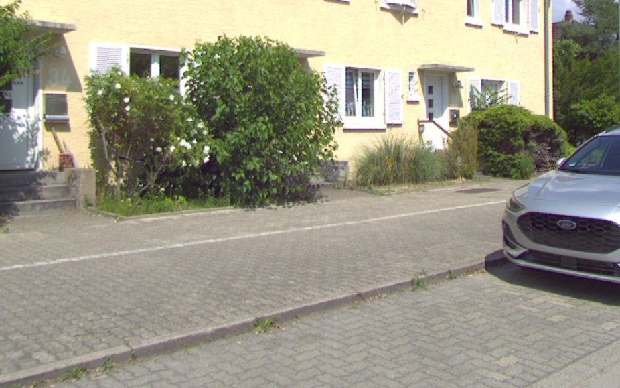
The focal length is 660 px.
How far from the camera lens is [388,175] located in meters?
14.6

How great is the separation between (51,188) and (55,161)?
0.90m

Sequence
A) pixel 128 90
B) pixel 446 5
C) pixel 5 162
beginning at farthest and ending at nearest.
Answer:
1. pixel 446 5
2. pixel 5 162
3. pixel 128 90

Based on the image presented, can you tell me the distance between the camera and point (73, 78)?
11102 millimetres

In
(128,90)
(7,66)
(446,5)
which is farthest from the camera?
(446,5)

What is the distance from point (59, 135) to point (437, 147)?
10557mm

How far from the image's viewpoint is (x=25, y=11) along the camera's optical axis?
1045cm

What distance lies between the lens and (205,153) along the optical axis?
11778mm

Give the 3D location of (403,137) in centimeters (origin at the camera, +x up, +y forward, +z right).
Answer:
(121, 1483, 207)

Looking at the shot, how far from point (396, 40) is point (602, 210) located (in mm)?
11608

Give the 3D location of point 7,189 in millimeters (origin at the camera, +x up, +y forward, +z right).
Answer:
(53, 9817, -4530)

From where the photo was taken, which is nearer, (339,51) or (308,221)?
(308,221)

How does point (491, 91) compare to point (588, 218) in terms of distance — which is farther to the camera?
point (491, 91)

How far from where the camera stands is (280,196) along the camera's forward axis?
38.7 ft

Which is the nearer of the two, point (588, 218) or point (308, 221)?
point (588, 218)

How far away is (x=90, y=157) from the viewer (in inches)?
449

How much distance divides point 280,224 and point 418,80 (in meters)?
9.39

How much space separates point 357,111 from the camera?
631 inches

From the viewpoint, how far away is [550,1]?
2140 centimetres

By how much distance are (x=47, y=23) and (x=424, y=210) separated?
6.62 meters

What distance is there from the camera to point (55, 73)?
10.9 m

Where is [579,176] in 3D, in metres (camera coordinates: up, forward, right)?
(0.17, 6.44, 2.56)

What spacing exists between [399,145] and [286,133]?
13.9ft
